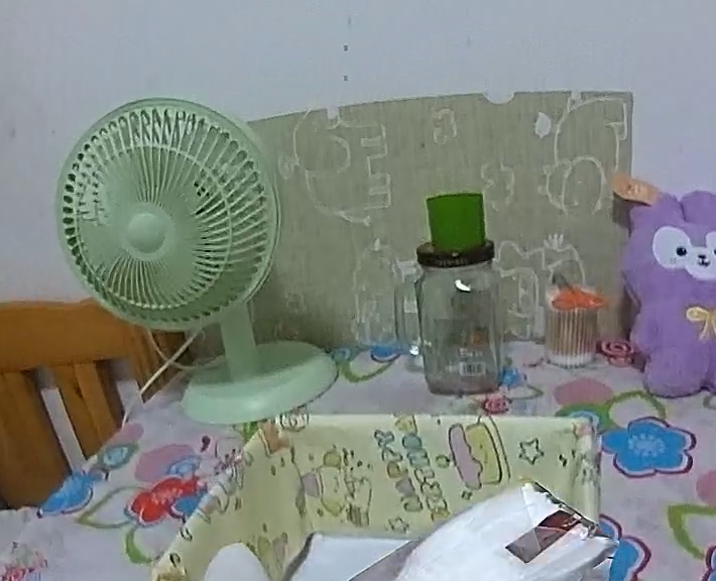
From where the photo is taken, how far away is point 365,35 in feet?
2.13

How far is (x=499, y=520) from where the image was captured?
94 millimetres

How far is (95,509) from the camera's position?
490 millimetres

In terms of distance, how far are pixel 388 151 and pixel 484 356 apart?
26.0cm

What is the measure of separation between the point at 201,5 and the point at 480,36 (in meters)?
0.32

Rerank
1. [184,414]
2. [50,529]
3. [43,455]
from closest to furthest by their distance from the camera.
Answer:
[50,529] < [184,414] < [43,455]

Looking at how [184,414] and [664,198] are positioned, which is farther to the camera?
[184,414]

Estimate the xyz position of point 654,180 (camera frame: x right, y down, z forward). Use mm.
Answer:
(310, -133, 613)

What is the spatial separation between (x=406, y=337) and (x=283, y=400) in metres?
0.19

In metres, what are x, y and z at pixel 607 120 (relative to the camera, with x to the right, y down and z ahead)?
(0.253, -0.193, 0.611)

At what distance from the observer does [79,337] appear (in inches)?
31.97

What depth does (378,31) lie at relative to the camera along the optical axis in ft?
2.11

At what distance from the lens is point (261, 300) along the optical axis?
77.2 cm

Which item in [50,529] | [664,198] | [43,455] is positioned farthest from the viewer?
[43,455]

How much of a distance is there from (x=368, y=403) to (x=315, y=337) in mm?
187

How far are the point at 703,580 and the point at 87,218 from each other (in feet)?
1.84

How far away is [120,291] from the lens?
21.42 inches

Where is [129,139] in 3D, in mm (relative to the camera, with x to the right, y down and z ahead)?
(-195, -136, 498)

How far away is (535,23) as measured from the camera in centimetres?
60.0

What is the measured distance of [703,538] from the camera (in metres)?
0.33

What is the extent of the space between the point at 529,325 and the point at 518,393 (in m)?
0.14

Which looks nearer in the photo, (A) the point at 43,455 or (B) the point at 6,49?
(B) the point at 6,49

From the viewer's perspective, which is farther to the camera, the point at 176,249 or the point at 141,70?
the point at 141,70
